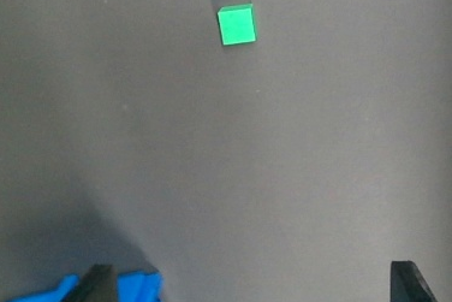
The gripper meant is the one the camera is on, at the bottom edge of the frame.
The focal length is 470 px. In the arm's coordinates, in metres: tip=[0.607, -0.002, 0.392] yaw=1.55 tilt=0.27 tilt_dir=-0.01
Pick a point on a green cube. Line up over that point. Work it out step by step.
Green cube: at (236, 25)
Where the gripper would land: (274, 48)
Gap right in the image ≈ -0.040 m
Gap up in the image ≈ 0.031 m
Image right, in the arm's axes = (cos(yaw), sin(yaw)) = (cos(1.55), sin(1.55)) = (0.021, 1.000)
Image up, in the arm's axes = (-sin(yaw), cos(yaw)) = (-1.000, 0.021)
Move = gap right × image right + gap up × image up = -0.040 × (0.021, 1.000) + 0.031 × (-1.000, 0.021) = (-0.032, -0.039) m
New position = tip + move = (0.607, -0.002) + (-0.032, -0.039) = (0.575, -0.041) m
Length of the move = √((-0.032)² + (-0.039)²) = 0.050 m
Lined up already (within 0.02 m)? 0.050 ≥ 0.02, so no
